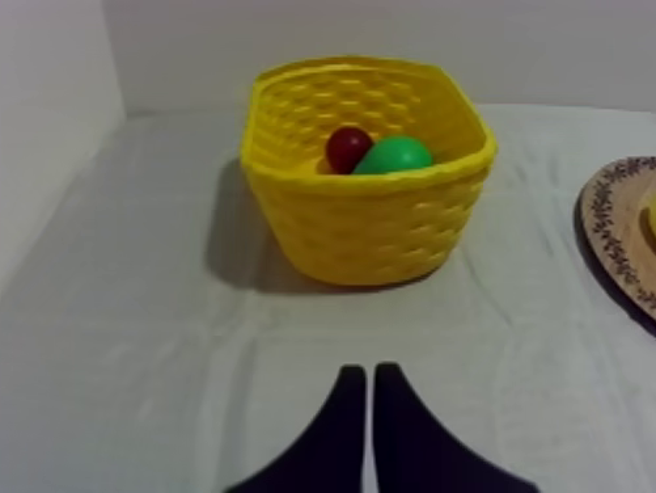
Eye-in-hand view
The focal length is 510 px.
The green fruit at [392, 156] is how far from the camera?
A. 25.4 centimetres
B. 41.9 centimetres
B
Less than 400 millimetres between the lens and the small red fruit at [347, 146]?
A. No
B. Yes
A
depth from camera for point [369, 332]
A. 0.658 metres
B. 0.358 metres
B
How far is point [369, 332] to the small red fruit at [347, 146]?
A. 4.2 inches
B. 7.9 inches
B
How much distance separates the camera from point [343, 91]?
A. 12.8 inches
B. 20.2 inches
B
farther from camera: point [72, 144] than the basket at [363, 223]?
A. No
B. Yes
B
